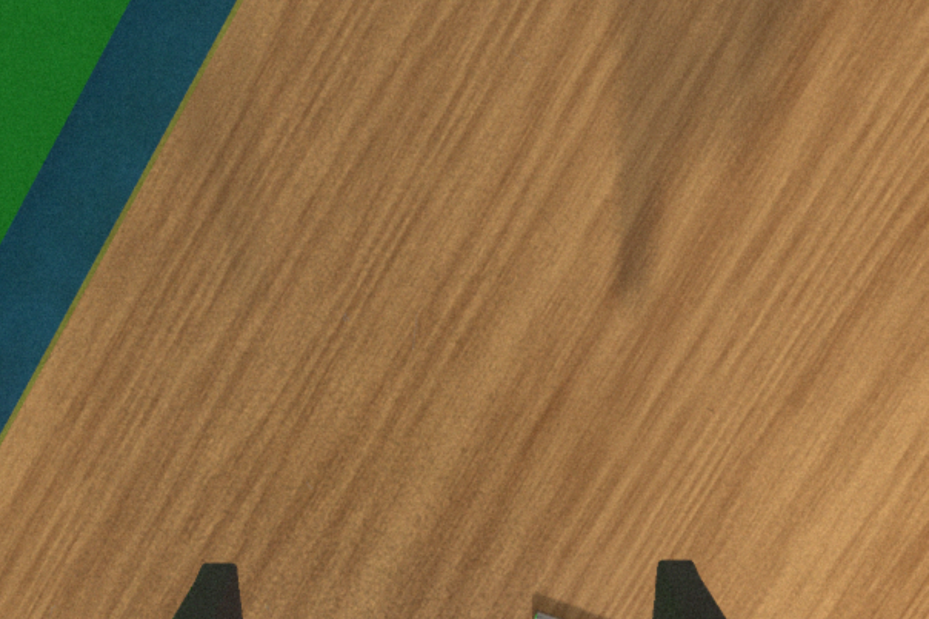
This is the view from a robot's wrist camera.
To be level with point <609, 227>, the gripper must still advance 2 in.
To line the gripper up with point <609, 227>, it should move 1 in to the right and 2 in up.
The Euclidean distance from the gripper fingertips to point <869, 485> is 4 in.
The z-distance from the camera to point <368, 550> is 7 in.
